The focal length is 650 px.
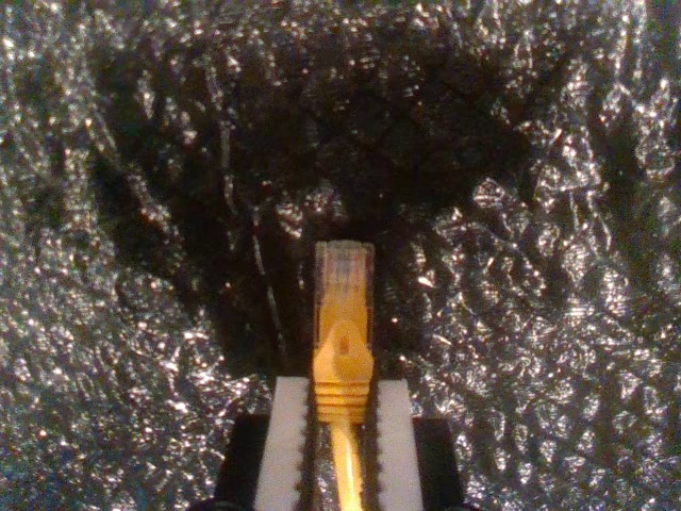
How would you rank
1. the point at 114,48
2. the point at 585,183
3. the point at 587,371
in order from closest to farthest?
the point at 114,48 → the point at 585,183 → the point at 587,371

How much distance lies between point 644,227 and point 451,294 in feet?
0.137

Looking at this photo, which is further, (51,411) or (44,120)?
(51,411)

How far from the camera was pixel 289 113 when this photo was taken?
115mm

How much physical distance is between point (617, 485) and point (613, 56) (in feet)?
0.377

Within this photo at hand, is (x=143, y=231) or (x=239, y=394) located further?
(x=239, y=394)

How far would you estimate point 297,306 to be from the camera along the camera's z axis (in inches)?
5.30

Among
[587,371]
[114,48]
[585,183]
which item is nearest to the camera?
[114,48]

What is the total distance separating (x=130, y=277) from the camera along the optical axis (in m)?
0.127

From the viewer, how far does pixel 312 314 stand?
136mm

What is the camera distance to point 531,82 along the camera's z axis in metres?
0.118

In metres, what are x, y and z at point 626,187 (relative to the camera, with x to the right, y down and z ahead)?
(0.055, -0.013, 0.130)

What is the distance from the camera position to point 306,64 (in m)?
0.112

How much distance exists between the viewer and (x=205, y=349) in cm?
13.7

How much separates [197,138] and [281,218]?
2.2cm

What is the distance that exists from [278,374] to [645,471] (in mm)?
103

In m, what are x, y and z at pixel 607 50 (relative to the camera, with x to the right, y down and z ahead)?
(0.047, -0.036, 0.118)

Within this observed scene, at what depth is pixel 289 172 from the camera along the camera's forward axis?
0.121m

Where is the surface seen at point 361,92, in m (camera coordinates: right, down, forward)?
(0.002, -0.029, 0.115)

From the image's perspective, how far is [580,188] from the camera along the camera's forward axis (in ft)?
0.424

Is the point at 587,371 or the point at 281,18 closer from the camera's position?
the point at 281,18

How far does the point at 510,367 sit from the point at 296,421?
0.058 m

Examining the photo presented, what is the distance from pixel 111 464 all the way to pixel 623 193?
12.6 cm
